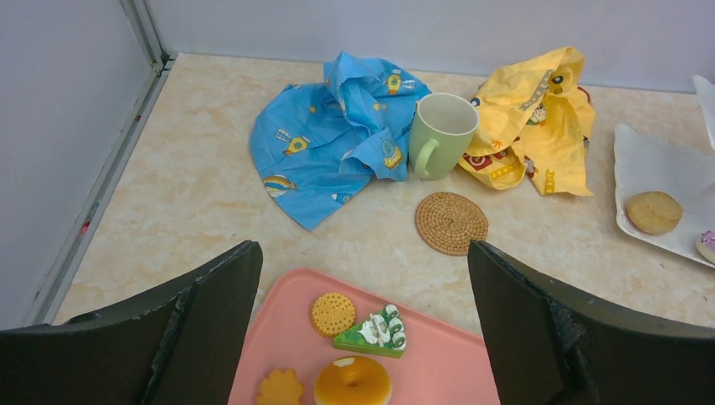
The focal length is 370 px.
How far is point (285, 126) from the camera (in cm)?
51.8
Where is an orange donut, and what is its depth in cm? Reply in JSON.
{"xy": [353, 383], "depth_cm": 32.6}
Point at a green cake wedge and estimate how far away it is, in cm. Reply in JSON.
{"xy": [376, 337], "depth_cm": 35.3}
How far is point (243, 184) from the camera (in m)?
0.49
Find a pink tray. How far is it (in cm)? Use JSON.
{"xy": [440, 375], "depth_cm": 37.2}
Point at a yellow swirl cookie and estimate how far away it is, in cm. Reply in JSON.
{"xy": [334, 308], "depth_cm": 39.3}
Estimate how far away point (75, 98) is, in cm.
47.9
